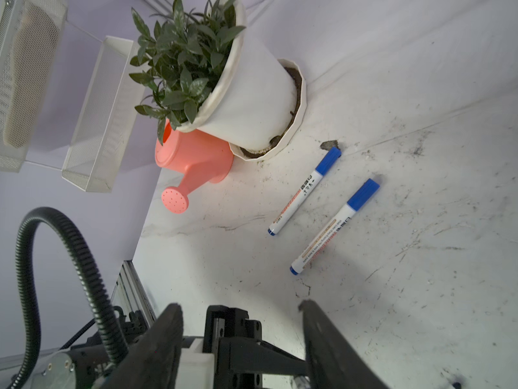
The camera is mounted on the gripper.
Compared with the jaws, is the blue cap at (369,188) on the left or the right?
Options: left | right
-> right
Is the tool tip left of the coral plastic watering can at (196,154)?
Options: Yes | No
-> No
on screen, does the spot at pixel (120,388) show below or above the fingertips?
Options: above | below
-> below
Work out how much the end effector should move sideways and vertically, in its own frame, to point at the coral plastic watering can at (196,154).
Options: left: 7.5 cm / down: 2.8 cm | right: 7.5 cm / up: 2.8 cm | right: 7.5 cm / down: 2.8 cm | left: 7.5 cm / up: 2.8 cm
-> left: 7.5 cm / down: 2.8 cm
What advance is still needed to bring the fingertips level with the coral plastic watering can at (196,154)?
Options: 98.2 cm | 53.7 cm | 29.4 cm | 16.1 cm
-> 29.4 cm
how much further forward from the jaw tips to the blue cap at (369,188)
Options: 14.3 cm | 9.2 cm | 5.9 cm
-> 14.3 cm
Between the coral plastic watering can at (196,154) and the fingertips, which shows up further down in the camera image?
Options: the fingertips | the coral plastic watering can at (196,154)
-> the fingertips
